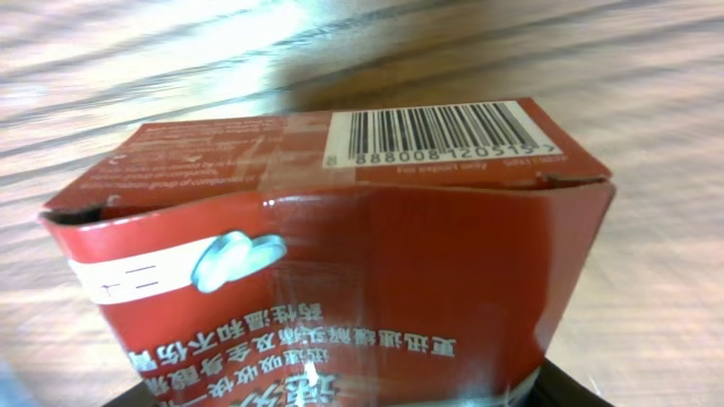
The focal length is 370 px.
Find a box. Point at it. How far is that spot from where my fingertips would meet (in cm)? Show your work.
Where the fingertips would meet: at (357, 336), depth ≈ 9.5 cm
Box: at (328, 256), depth ≈ 5.1 cm
Forward = object depth − fingertip depth = 5.1 − 9.5 = -4.4 cm
Right of the fingertips ≈ -0.4 cm
Down from the fingertips ≈ -2.7 cm
Straight-line distance = √(forward² + right² + down²) = √((-4.4)² + (-0.4)² + (-2.7)²) = 5.2 cm
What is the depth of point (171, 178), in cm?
5.3
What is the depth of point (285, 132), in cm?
6.5
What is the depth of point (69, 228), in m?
0.044
